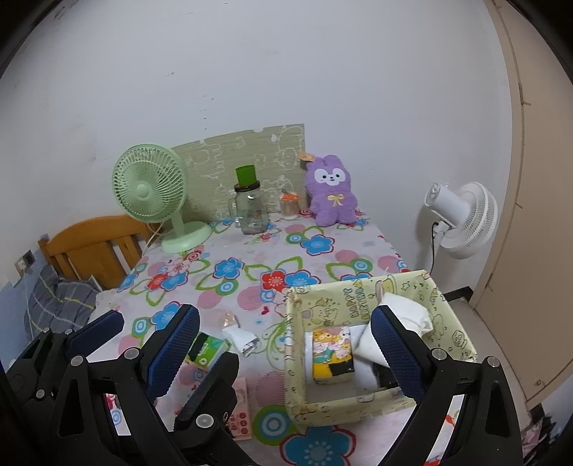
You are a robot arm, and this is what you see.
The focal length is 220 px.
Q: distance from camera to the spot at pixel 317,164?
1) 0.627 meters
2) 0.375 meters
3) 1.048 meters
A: 1)
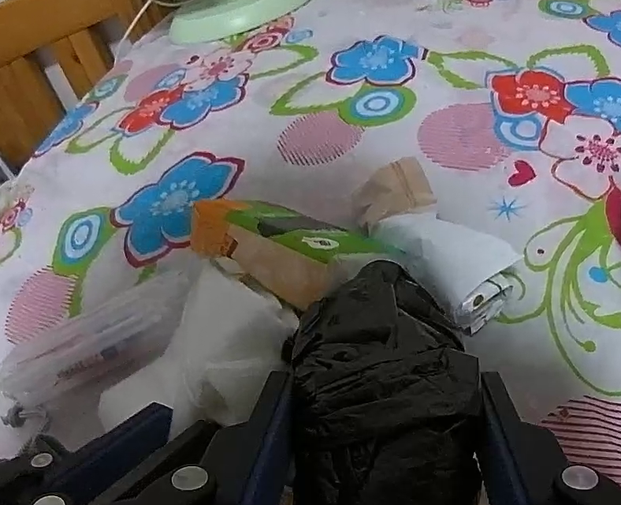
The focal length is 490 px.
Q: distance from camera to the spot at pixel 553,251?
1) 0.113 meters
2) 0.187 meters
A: 2)
